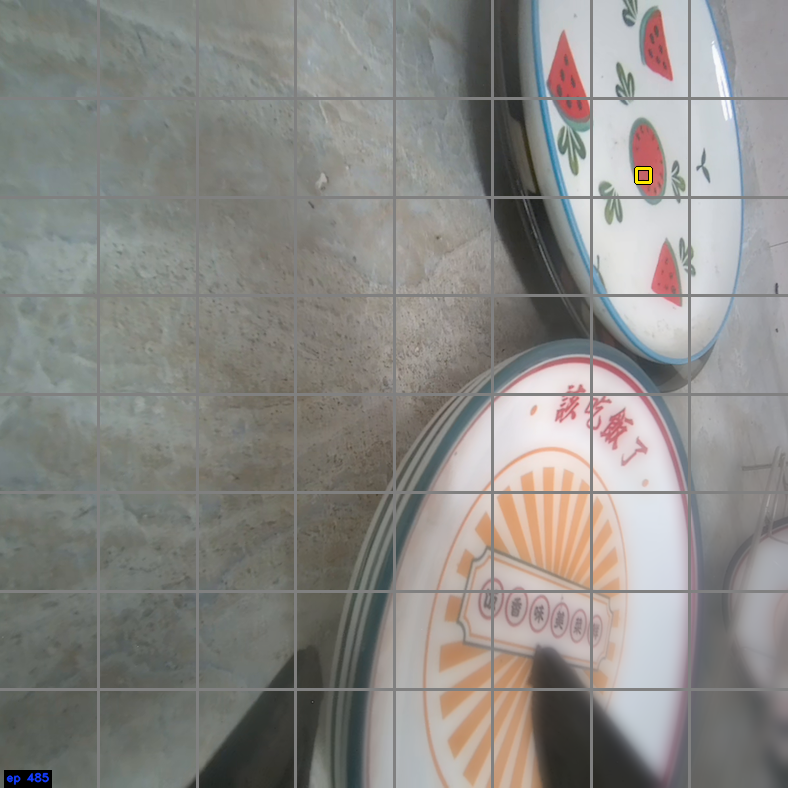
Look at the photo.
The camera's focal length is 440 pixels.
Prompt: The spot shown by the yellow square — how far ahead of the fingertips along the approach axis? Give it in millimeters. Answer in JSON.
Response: {"estimate_mm": 193}

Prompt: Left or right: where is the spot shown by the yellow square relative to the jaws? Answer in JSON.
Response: {"estimate": "right"}

